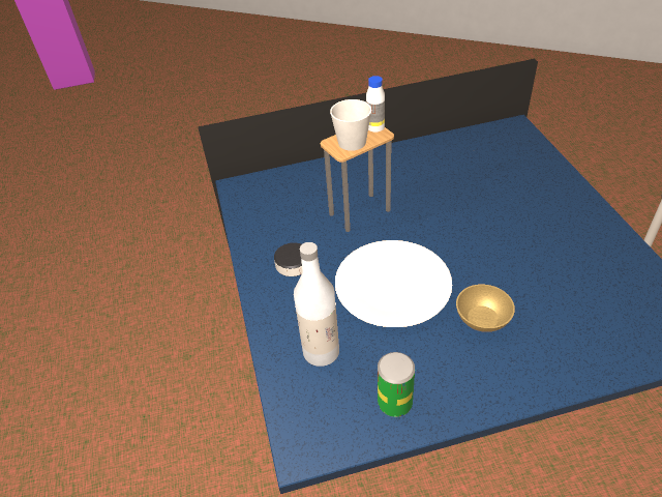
How far is the cup at pixel (x=351, y=130) from me, looking through this camera? In m, please. Leave out the unit. 1.28
How far is the bottle at pixel (x=316, y=311) from me, looking through this camera? In m, please. Leave out the unit. 1.07
How far is the plate at pixel (x=393, y=284) from me, looking through this camera? In m, please. Leave out the unit. 1.33
How far is the spot at (x=339, y=232) from me, looking through this camera? In m, please. Leave out the unit. 1.47
How far is the spot at (x=396, y=260) from me, looking through this camera? In m, please. Leave out the unit. 1.38
